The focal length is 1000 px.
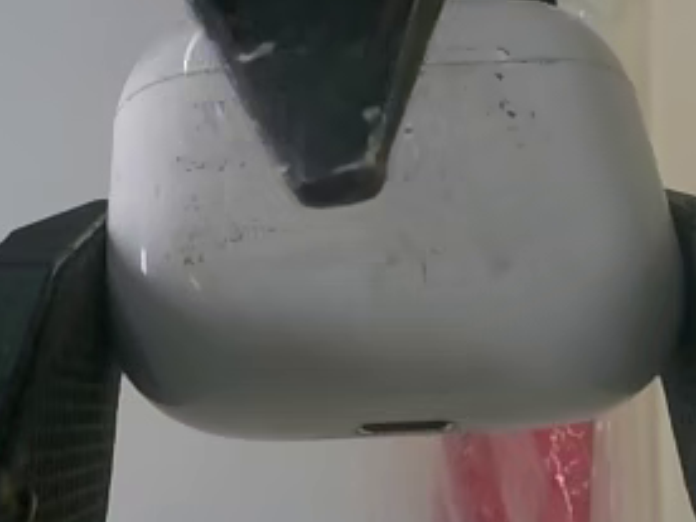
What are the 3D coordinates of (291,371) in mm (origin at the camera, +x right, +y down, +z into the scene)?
(-5, 9, 87)

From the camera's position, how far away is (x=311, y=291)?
0.278ft

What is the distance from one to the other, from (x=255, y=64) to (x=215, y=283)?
0.022 meters

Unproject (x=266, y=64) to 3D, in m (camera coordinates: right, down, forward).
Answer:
(-0.006, -0.015, 0.071)

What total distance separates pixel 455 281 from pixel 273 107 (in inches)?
0.91

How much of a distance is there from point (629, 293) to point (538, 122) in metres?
0.017

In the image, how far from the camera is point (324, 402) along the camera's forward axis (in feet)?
0.290

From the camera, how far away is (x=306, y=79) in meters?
0.071

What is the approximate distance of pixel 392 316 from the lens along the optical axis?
3.34 inches

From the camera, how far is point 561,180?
0.289ft

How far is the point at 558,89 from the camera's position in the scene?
9.2 cm

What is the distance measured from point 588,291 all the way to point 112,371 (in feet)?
0.143

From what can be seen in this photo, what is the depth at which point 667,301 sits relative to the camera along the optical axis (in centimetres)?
8.9

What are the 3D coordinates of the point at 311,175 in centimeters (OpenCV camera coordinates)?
(-0.3, -0.6, 7.2)

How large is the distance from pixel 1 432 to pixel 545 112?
54mm

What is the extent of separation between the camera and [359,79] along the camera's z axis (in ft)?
0.229

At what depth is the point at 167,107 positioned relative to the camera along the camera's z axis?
90 mm
